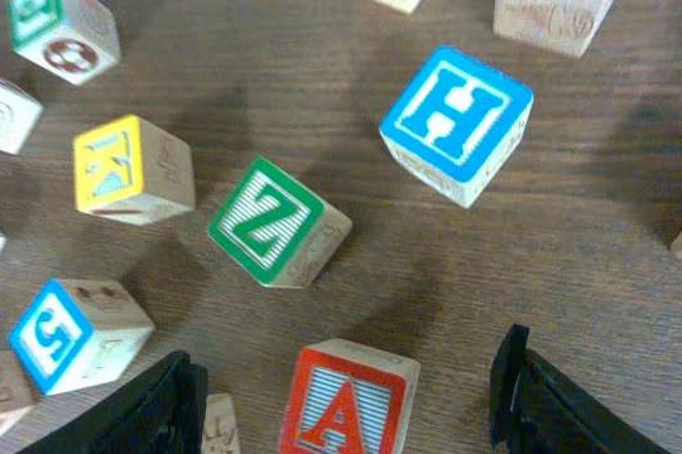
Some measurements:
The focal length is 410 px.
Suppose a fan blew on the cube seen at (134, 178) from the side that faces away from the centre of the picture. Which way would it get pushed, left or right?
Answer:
Right
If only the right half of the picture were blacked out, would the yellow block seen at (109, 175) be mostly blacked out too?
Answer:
No
